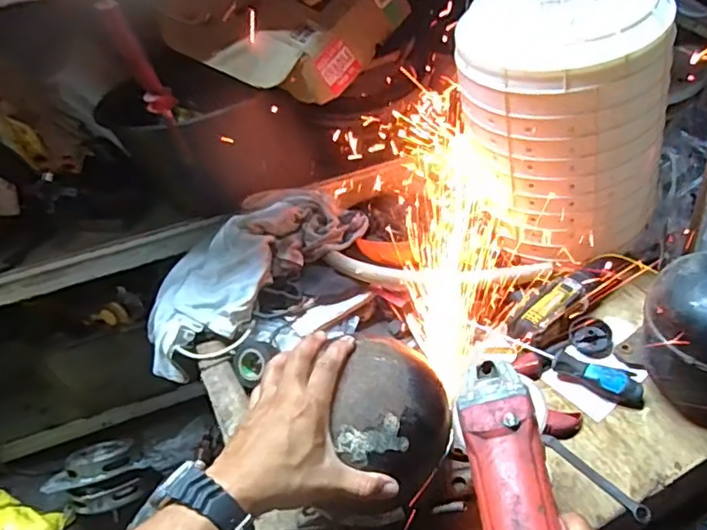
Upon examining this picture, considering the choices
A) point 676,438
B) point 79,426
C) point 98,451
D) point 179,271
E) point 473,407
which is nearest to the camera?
point 473,407

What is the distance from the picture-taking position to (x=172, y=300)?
0.857 metres

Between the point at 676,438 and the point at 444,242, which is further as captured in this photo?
the point at 444,242

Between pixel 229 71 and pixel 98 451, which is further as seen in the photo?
pixel 98 451

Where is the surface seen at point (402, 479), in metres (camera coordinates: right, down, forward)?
(0.044, 0.192, 0.487)

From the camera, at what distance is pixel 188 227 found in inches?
37.51

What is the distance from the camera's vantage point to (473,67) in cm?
71.0

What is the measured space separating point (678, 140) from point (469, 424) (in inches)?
32.25

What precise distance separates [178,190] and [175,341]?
0.263 m

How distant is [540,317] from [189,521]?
48.3cm

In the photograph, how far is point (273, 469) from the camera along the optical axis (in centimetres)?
43.9

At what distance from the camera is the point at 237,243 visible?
84.4 cm

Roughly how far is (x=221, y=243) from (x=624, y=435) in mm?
612

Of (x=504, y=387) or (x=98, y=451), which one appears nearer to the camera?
(x=504, y=387)

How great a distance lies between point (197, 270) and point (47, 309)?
399 millimetres

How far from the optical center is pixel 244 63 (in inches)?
32.07

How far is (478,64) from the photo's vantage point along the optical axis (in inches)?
27.57

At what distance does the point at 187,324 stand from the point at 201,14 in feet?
1.339

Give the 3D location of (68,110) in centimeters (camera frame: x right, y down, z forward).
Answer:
(-40.3, -21.9, 91.1)

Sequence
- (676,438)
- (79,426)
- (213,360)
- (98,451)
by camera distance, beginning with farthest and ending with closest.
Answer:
(79,426) → (98,451) → (213,360) → (676,438)

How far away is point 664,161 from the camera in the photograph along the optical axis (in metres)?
0.964

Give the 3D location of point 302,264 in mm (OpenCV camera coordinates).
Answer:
(-69, 2, 835)

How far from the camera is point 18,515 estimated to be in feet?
3.343
